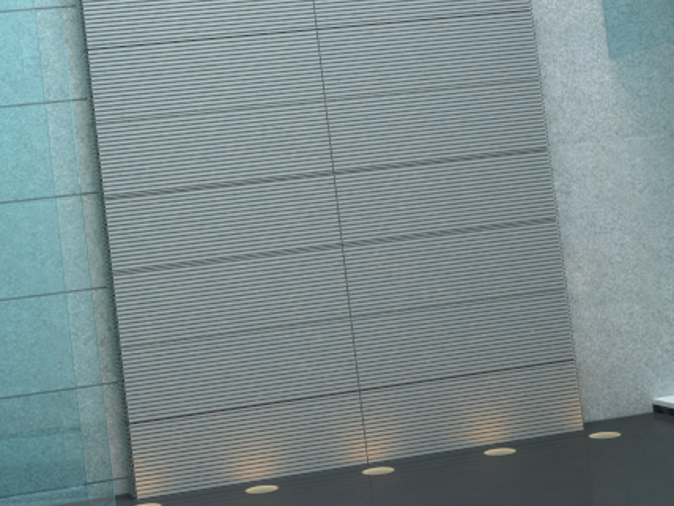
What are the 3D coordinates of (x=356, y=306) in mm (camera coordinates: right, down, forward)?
(81, 226, 6015)

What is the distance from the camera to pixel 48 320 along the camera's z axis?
397 centimetres

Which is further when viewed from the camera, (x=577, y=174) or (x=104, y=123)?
(x=577, y=174)

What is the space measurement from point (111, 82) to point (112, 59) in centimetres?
10

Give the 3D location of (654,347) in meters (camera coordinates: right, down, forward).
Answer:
(1.45, 0.43, 6.60)

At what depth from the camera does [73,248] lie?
3.99 meters

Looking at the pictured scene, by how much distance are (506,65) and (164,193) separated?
1625 millimetres

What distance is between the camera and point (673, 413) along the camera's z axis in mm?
6421

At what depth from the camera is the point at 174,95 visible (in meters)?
5.79

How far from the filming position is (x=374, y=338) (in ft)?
19.8

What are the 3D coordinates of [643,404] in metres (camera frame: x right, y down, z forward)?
(1.39, 0.68, 6.58)

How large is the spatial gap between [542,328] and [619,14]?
1.47 metres

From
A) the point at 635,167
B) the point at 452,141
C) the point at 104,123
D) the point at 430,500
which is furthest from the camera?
the point at 635,167

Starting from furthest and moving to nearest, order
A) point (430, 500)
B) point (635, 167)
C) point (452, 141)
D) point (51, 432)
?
point (635, 167) → point (452, 141) → point (430, 500) → point (51, 432)

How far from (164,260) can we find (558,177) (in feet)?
6.21

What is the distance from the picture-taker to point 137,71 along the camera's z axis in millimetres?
5750

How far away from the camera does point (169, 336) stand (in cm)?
580

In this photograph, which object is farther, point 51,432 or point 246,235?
point 246,235

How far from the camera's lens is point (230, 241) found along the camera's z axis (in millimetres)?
5854

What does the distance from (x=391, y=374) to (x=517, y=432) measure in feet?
2.07

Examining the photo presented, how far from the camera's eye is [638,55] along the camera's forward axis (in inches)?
259

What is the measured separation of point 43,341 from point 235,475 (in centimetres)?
206

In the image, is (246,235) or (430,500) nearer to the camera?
(430,500)
